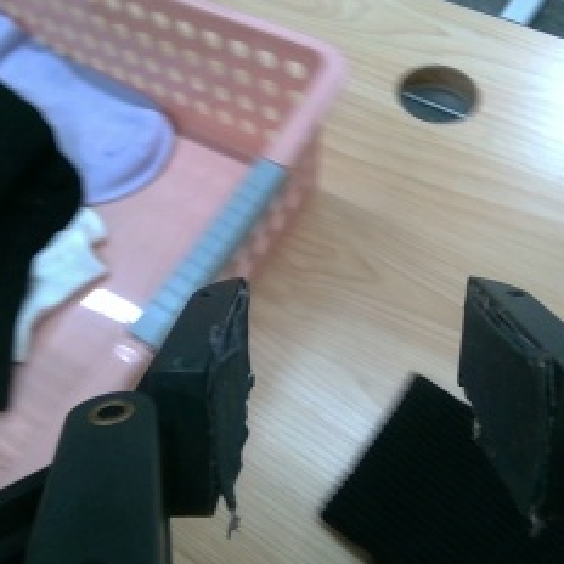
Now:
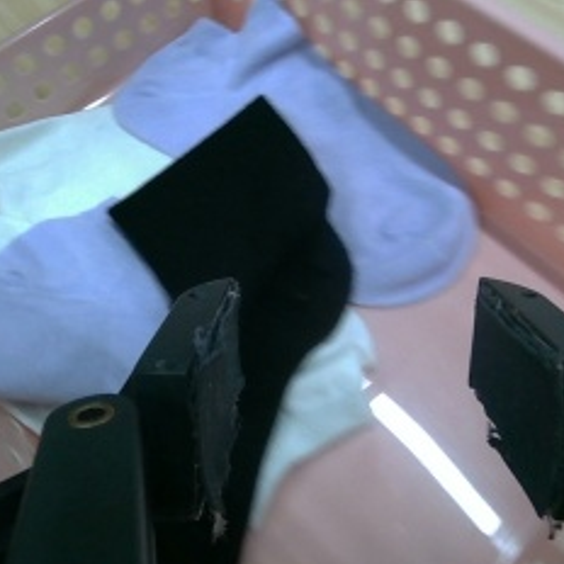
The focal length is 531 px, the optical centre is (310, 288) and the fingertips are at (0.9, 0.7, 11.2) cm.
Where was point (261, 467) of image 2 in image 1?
[17, 317]
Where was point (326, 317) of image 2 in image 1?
[63, 214]
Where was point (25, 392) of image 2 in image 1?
out of view
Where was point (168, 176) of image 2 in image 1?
out of view
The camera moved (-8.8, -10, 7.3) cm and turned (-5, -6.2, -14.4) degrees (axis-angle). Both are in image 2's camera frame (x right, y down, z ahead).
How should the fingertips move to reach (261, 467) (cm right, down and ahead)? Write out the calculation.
Same point in image 1: (17, 317)
Lens distortion: small
Corrected for the turn = (17, 317) rotated by (5, 6.2, 14.4) degrees = (94, 207)
Disparity in y = 207 - 467 = -260 px
Pixels from centre = 207 - 288 = -81 px
Depth = (focal length * move down - pixels from centre * move ahead) / disparity = (531 * (-10) - (-81) * 7.3) / (-260) = (-5310 - (-591.3)) / (-260) = -4718.7 / (-260) = 18.1 cm
Right of the camera = (x - centre x) * depth / focal length = (261 - 310) * 18.1 / 531 = -1.7 cm
Down from the camera = (y - centre y) * depth / focal length = (467 - 288) * 18.1 / 531 = 6.1 cm
From the fingertips = (right, down, depth) - fingertips = (-1.7, 6.1, 18.1) - (0.9, 0.7, 11.2) = (-2.6, 5.4, 6.9) cm
Between the fingers? no
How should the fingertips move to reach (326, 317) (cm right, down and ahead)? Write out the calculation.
Same point in image 1: (63, 214)
Lens distortion: small
Corrected for the turn = (63, 214) rotated by (5, 6.2, 14.4) degrees = (156, 119)
Disparity in y = 119 - 317 = -198 px
Pixels from centre = 119 - 288 = -169 px
Depth = (focal length * move down - pixels from centre * move ahead) / disparity = (531 * (-10) - (-169) * 7.3) / (-198) = (-5310 - (-1233.7)) / (-198) = -4076.3 / (-198) = 20.6 cm
Right of the camera = (x - centre x) * depth / focal length = (326 - 310) * 20.6 / 531 = 0.6 cm
Down from the camera = (y - centre y) * depth / focal length = (317 - 288) * 20.6 / 531 = 1.1 cm
From the fingertips = (right, down, depth) - fingertips = (0.6, 1.1, 20.6) - (0.9, 0.7, 11.2) = (-0.3, 0.4, 9.4) cm
Between the fingers? no
